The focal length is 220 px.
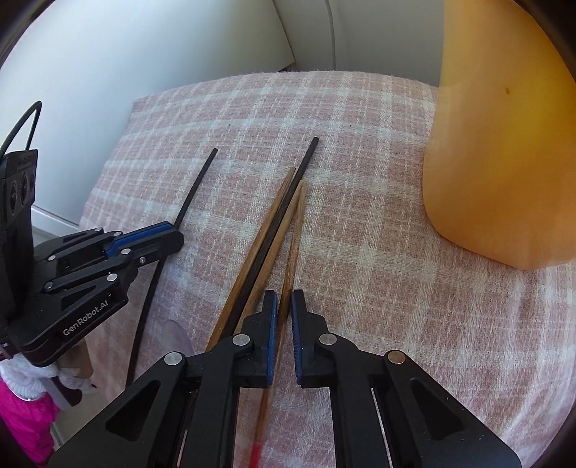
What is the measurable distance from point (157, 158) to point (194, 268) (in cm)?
14.4

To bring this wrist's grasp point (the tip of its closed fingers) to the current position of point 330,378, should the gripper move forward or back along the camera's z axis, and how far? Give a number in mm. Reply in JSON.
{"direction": "back", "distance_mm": 66}

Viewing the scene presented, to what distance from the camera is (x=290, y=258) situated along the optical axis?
13.1 cm

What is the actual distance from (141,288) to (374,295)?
18.0cm

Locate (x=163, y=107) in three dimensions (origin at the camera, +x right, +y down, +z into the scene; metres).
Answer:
(-0.170, -0.186, 0.238)

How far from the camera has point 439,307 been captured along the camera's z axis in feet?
0.33

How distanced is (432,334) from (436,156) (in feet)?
0.31

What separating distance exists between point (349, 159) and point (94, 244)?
7.75 inches

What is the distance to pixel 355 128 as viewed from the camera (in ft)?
0.48

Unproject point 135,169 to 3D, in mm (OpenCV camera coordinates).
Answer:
(-178, -84, 213)

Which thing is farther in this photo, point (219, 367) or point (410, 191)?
point (410, 191)

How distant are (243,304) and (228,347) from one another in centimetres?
5.8

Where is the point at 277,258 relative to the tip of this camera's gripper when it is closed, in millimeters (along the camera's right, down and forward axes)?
(-5, -25, 5)

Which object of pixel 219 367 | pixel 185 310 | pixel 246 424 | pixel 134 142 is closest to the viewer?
pixel 219 367

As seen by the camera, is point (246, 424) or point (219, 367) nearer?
point (219, 367)

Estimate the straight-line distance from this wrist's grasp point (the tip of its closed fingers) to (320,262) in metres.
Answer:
0.03

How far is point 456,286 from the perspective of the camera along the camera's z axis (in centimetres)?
9.8

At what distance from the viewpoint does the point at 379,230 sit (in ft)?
0.40

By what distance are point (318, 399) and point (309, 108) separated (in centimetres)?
21.2

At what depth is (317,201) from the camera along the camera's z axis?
138 millimetres

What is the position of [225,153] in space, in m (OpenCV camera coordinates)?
(-0.049, -0.072, 0.173)

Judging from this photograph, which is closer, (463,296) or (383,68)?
(463,296)

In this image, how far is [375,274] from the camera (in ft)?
0.38

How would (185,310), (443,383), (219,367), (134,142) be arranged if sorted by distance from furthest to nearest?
(134,142), (185,310), (443,383), (219,367)

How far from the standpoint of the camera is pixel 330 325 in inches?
4.51

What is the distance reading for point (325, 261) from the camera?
126mm

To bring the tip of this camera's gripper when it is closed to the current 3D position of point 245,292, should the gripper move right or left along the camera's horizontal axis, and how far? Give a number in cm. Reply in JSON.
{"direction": "left", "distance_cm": 2.4}
